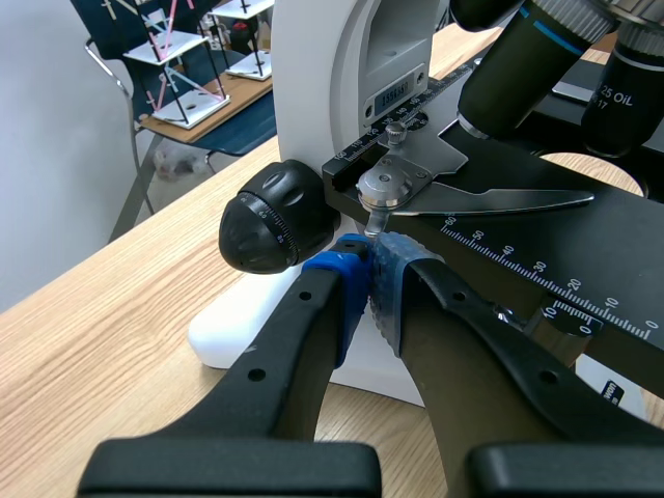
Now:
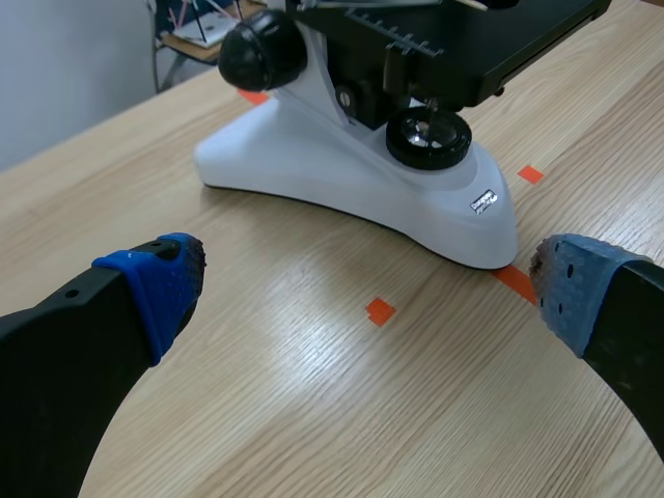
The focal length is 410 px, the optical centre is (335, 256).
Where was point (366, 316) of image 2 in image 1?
out of view
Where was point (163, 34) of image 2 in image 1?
[142, 117]
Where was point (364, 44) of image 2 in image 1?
[478, 276]
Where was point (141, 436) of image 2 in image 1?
out of view
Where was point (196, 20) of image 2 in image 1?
[176, 100]
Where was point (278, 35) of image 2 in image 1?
[303, 205]
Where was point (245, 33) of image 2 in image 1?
[255, 205]
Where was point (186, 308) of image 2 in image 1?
on the gripper
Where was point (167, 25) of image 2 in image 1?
[146, 108]
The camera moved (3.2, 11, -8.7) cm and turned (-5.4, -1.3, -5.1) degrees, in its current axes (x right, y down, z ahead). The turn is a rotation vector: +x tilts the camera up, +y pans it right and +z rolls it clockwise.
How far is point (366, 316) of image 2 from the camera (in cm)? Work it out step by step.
In image 1: out of view, so can't triangulate
Depth ≈ 31.5 cm
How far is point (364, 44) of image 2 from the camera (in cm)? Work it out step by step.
In image 1: (478, 276)
Lens distortion: small
Corrected for the turn = (478, 276) rotated by (5.4, 1.3, 5.1) degrees = (488, 251)
Shift in y = 251 − 44 = 207 px
Pixels from centre = 251 − 256 = -5 px
Depth = (focal length × move down − pixels from centre × move ahead) / shift = (410 × 11 − (-5) × (-8.7)) / 207 = (4510 − 43.5) / 207 = 4466.5 / 207 = 21.6 cm
